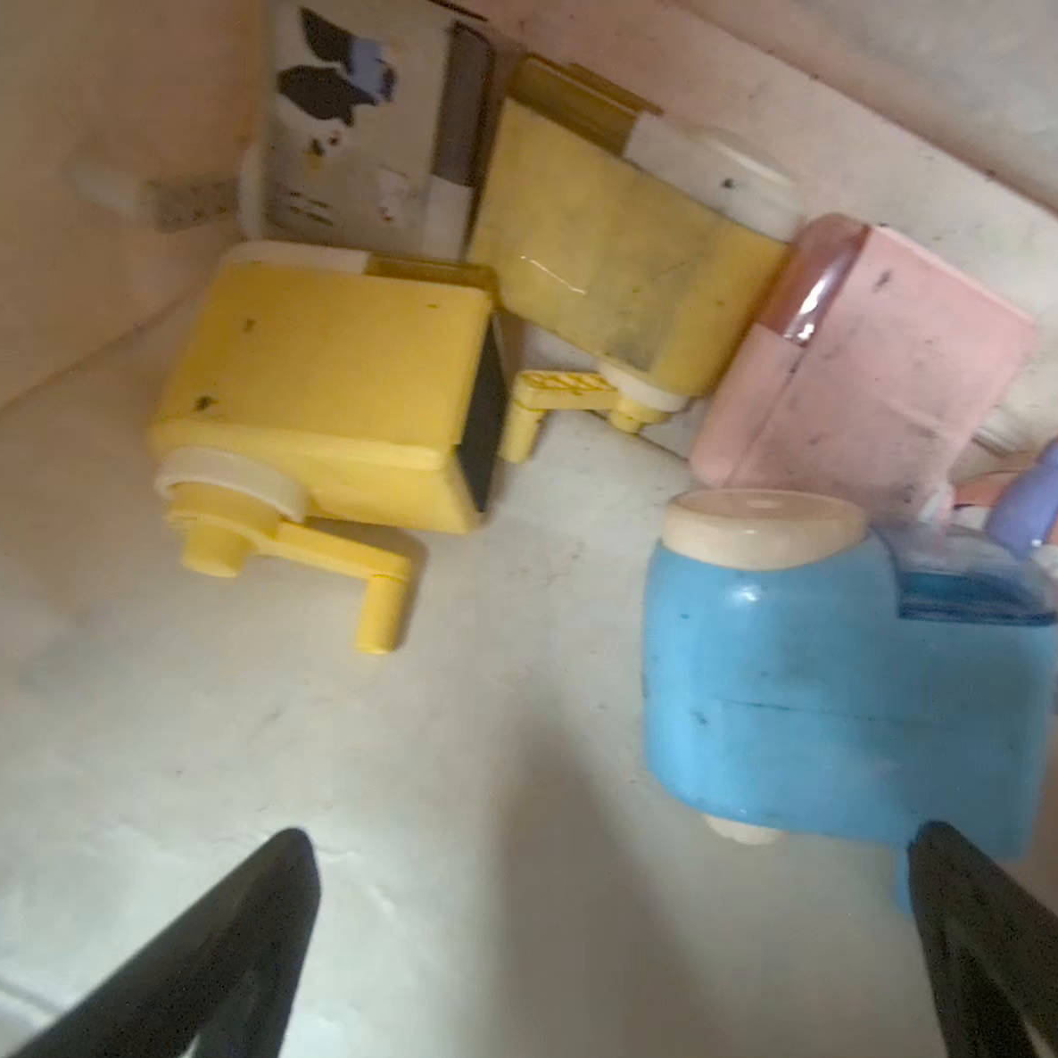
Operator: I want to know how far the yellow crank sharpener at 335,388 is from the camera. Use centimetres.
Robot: ~15.3 centimetres.
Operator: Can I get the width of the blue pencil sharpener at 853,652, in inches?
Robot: ~3.3 inches.
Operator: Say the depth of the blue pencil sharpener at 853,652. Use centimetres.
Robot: ~12.3 centimetres.
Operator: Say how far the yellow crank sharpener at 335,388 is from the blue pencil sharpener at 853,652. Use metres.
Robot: ~0.136 metres.
